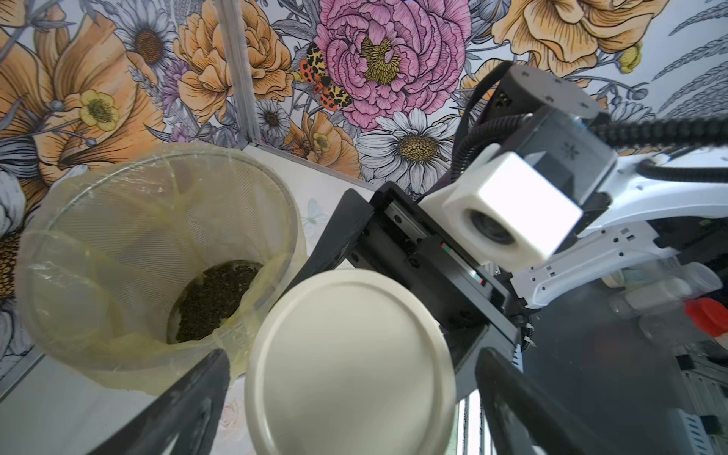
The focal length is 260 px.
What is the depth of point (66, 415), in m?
0.39
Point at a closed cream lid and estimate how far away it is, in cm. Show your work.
Location: (350, 362)
Opposite edges: (250, 362), (451, 362)
Size in pixels = 451 - 250 = 201 px
Actual size ~ 7.3 cm
Distance = focal length * actual size / size in pixels = 260 * 7.3 / 201 = 9.4 cm
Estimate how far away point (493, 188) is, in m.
0.09
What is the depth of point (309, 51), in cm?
61.9
